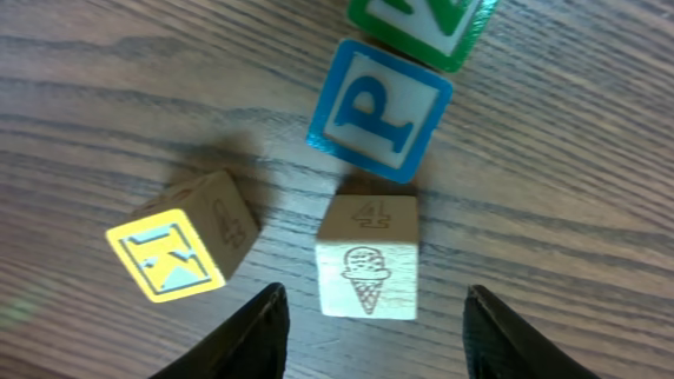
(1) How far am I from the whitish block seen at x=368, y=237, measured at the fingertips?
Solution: 22 mm
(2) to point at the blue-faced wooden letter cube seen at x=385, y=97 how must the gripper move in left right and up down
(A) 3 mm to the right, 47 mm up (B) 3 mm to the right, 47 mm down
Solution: A
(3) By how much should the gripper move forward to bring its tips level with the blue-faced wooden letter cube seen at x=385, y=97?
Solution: 21 mm
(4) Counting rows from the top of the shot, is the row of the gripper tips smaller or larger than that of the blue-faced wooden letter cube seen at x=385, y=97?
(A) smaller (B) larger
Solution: B
